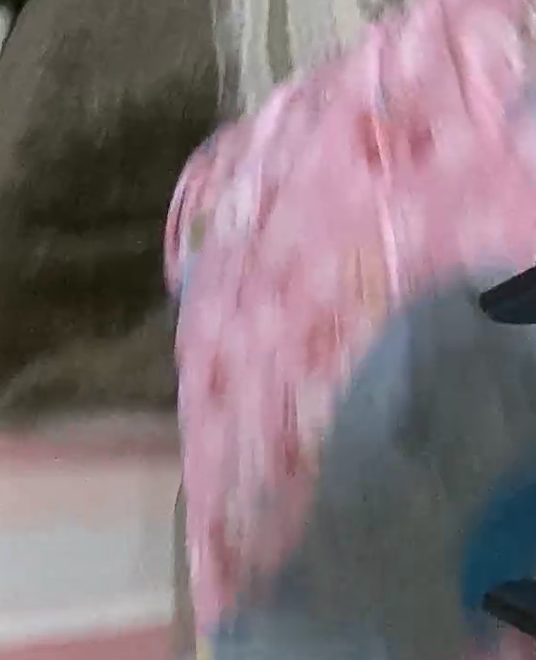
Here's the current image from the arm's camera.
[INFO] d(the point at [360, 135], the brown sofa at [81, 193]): 20 cm.
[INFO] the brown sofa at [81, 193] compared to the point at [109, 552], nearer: The brown sofa at [81, 193].
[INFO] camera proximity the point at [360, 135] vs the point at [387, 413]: The point at [387, 413].
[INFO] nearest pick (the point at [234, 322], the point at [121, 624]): The point at [234, 322].
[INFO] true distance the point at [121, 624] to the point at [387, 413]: 69 cm.
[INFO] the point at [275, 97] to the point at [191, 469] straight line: 25 cm.
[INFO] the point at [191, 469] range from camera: 38 cm.
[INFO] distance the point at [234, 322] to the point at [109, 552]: 57 cm.
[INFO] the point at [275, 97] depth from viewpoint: 35 cm.
